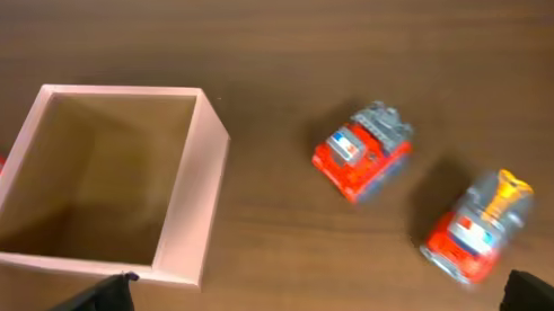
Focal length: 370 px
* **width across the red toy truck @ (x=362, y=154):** 4 in
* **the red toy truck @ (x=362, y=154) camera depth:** 15 in
